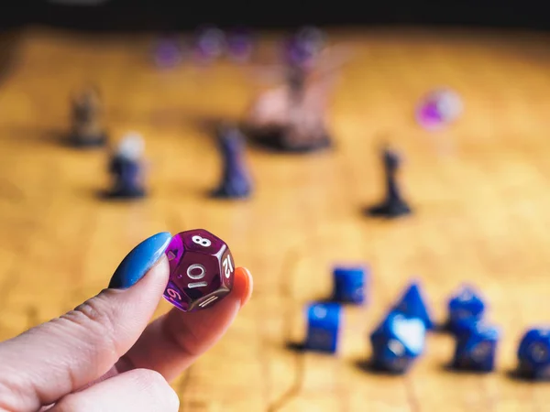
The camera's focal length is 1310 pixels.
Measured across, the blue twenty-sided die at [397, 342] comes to 2 cm.
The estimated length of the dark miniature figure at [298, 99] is 6 cm.
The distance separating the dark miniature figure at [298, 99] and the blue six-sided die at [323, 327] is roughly 21 cm.
